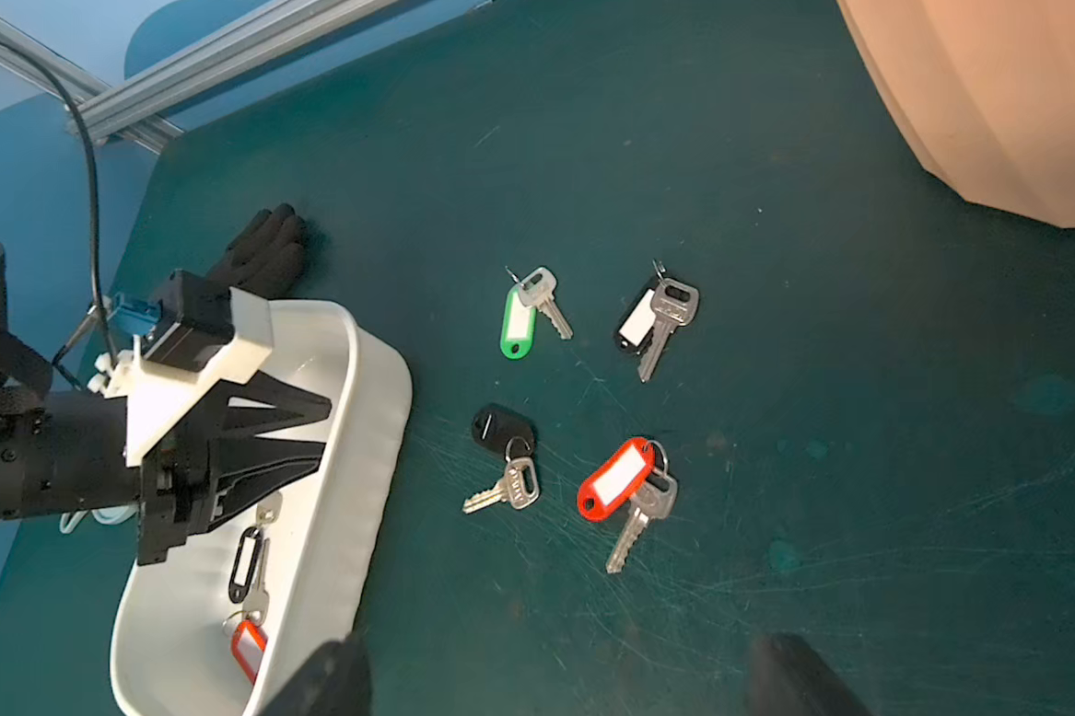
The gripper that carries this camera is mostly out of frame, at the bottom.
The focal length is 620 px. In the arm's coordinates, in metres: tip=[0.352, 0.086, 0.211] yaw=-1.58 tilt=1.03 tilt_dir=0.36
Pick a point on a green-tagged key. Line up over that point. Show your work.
Green-tagged key: at (517, 324)
Where the gripper would land: (816, 684)
Gap right in the picture ~ -0.145 m
Gap up in the picture ~ 0.187 m
Picture right, in the arm's axes = (cos(yaw), sin(yaw)) = (cos(-1.58), sin(-1.58)) = (-0.009, -1.000)
Picture up, in the arm's axes = (-sin(yaw), cos(yaw)) = (1.000, -0.009)
Move = gap right * picture right + gap up * picture up = -0.145 * (-0.009, -1.000) + 0.187 * (1.000, -0.009) = (0.188, 0.143) m
Goal = tip + move = (0.352, 0.086) + (0.188, 0.143) = (0.540, 0.229) m
Length of the move = sqrt(0.188**2 + 0.143**2) = 0.236 m
Lined up before moving (within 0.02 m)? 0.236 >= 0.02, so no
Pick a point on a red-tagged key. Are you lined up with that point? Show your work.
Red-tagged key: at (627, 469)
Where the gripper would land: (816, 684)
Gap right in the picture ~ -0.074 m
Gap up in the picture ~ 0.089 m
Picture right, in the arm's axes = (cos(yaw), sin(yaw)) = (cos(-1.58), sin(-1.58)) = (-0.009, -1.000)
Picture up, in the arm's axes = (-sin(yaw), cos(yaw)) = (1.000, -0.009)
Move = gap right * picture right + gap up * picture up = -0.074 * (-0.009, -1.000) + 0.089 * (1.000, -0.009) = (0.090, 0.073) m
Goal = tip + move = (0.352, 0.086) + (0.090, 0.073) = (0.442, 0.159) m
Length of the move = sqrt(0.090**2 + 0.073**2) = 0.116 m
Lined up (within 0.02 m)? 0.116 >= 0.02, so no
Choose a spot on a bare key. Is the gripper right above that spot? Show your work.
Bare key: at (676, 297)
Where the gripper would land: (816, 684)
Gap right in the picture ~ -0.041 m
Gap up in the picture ~ 0.175 m
Picture right, in the arm's axes = (cos(yaw), sin(yaw)) = (cos(-1.58), sin(-1.58)) = (-0.009, -1.000)
Picture up, in the arm's axes = (-sin(yaw), cos(yaw)) = (1.000, -0.009)
Move = gap right * picture right + gap up * picture up = -0.041 * (-0.009, -1.000) + 0.175 * (1.000, -0.009) = (0.175, 0.039) m
Goal = tip + move = (0.352, 0.086) + (0.175, 0.039) = (0.527, 0.125) m
Length of the move = sqrt(0.175**2 + 0.039**2) = 0.179 m
Lined up (within 0.02 m)? 0.179 >= 0.02, so no
